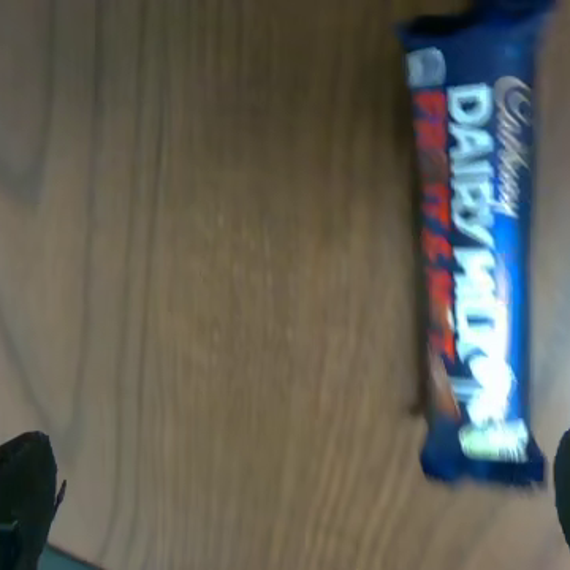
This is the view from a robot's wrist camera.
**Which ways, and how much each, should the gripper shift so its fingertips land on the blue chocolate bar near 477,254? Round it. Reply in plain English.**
Go 5 cm right, 2 cm up and 6 cm forward.

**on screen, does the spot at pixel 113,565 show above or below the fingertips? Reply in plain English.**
The spot at pixel 113,565 appears below the fingertips in the shot.

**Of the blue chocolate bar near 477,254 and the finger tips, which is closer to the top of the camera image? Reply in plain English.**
The blue chocolate bar near 477,254 is nearer the top of the camera image than the finger tips.

